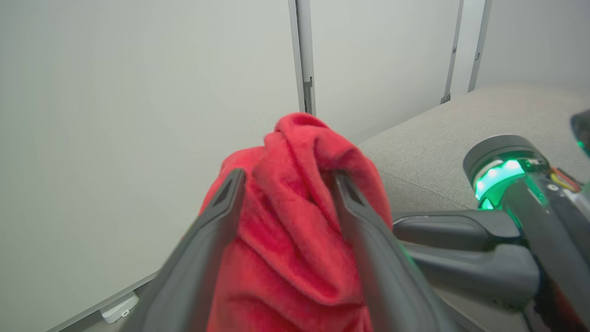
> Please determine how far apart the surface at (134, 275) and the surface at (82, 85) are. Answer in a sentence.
As the crow flies, the surface at (134, 275) to the surface at (82, 85) is 515 mm.
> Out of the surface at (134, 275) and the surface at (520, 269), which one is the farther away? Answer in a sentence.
In this photo, of the surface at (134, 275) and the surface at (520, 269), the more distant one is the surface at (134, 275).
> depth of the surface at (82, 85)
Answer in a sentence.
Measured from the camera, the surface at (82, 85) is 438 mm away.
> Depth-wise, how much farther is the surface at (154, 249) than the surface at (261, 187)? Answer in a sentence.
From the viewpoint, the surface at (154, 249) is farther than the surface at (261, 187) by approximately 541 mm.
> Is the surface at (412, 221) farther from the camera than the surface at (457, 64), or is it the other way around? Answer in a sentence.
Between the surface at (457, 64) and the surface at (412, 221), the one that lies farther from the camera is the surface at (457, 64).
